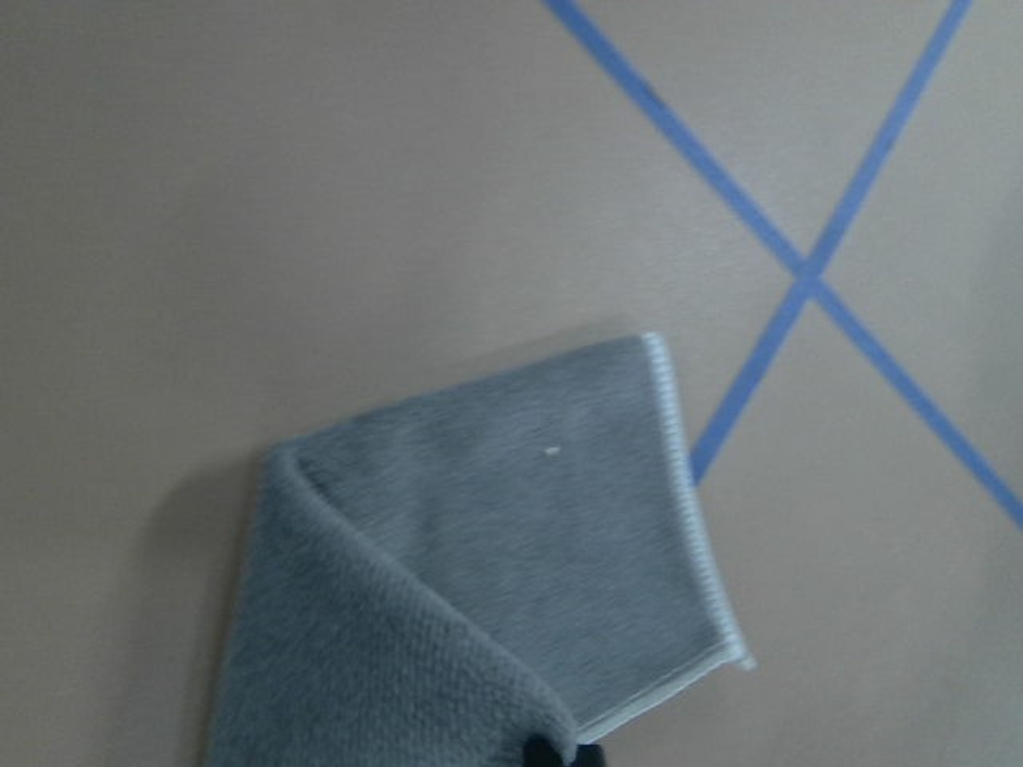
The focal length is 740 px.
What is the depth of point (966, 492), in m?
0.33
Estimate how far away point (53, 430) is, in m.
0.19
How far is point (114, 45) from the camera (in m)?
0.20
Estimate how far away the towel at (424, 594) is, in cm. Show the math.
True size ≈ 16.2 cm
Edge pixels: (228, 646), (702, 521)
Size in pixels = √((702 − 228)² + (646 − 521)²) = 490 px
Distance = focal length × true size / size in pixels = 740 × 16.2 / 490 = 24.5 cm
